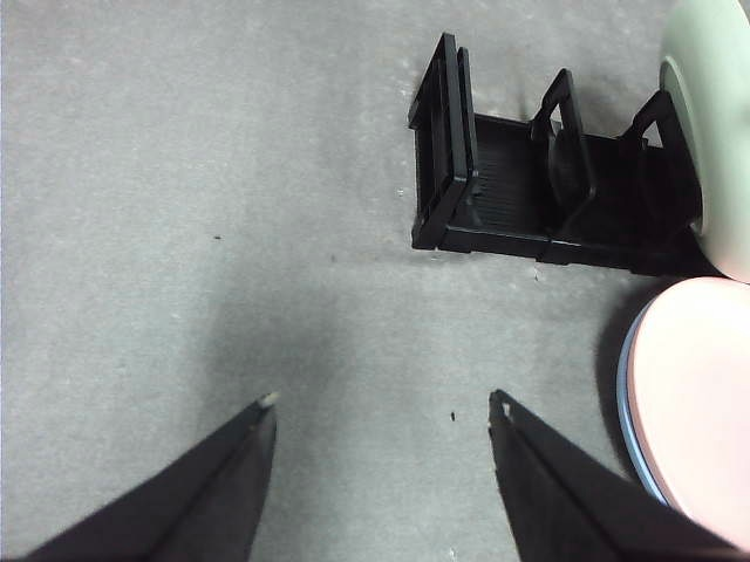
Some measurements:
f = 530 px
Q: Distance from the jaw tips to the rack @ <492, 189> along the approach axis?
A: 293mm
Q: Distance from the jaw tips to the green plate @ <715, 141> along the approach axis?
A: 198mm
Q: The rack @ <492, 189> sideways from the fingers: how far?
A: right: 80mm
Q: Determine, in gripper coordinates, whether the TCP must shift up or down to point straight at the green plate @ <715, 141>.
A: up
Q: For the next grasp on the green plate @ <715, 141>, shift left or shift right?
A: right
